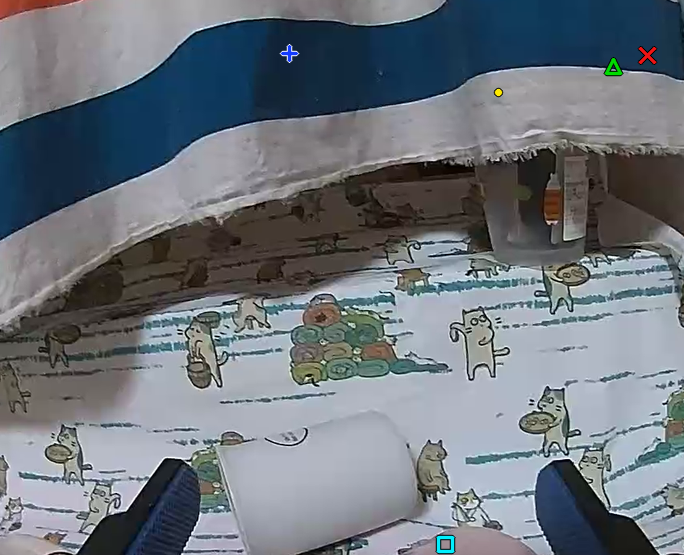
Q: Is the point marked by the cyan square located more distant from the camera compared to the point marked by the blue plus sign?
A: no
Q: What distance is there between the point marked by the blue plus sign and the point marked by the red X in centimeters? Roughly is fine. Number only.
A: 23
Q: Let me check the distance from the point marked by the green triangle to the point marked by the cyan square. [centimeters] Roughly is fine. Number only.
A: 29
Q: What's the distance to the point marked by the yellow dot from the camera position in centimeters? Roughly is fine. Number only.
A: 28
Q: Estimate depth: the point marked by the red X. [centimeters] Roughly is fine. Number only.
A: 26
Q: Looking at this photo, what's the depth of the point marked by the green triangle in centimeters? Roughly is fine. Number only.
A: 26
